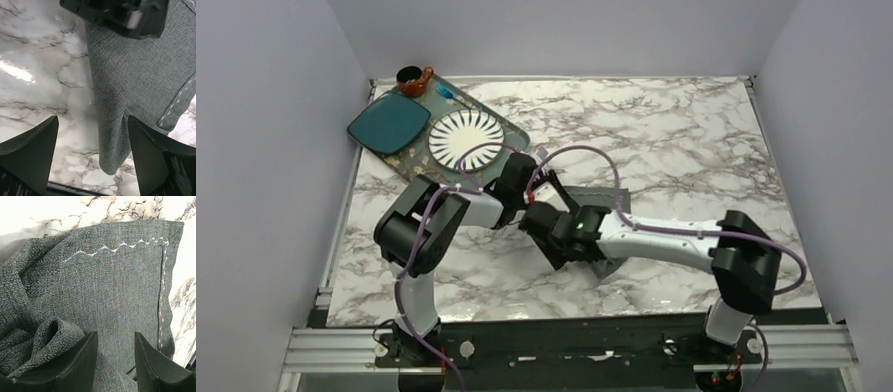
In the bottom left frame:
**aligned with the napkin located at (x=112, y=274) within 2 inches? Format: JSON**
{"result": true}

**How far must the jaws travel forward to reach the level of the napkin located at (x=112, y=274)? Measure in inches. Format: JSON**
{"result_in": 2}

